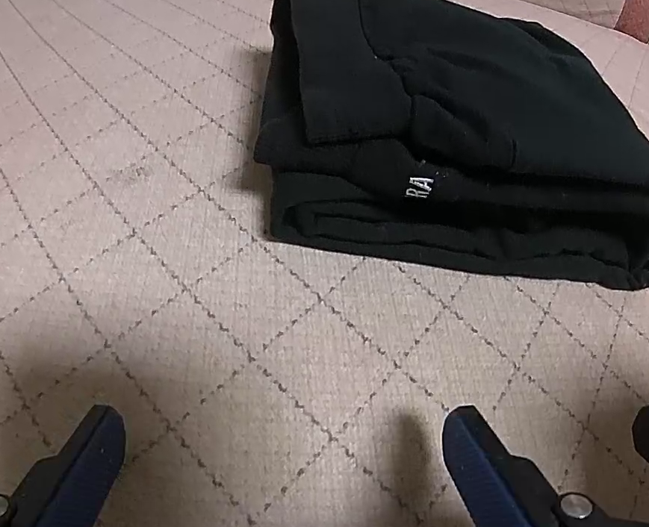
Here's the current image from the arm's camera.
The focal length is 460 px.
- what depth is the spot at pixel 436,205 at
[A] 0.27 meters [B] 0.16 meters
- [B]
- Depth reading at the spot at pixel 317,298?
[A] 0.16 meters [B] 0.24 meters
- [A]
- Could you figure out which of the spot at pixel 30,128 and the spot at pixel 89,254 is farther away?
[A] the spot at pixel 30,128 [B] the spot at pixel 89,254
- [A]
- Tell me how far into the scene the spot at pixel 467,178 sits, measured from the camera.
[A] 0.15 meters [B] 0.33 meters [C] 0.22 meters [D] 0.10 meters
- [A]
- Who's farther from the camera here, the spot at pixel 325,410 or the spot at pixel 334,276?
[A] the spot at pixel 325,410 [B] the spot at pixel 334,276
- [B]
- The spot at pixel 89,254 and the spot at pixel 467,178: distance?
[A] 0.14 meters [B] 0.10 meters [C] 0.20 meters [D] 0.07 meters
- [A]
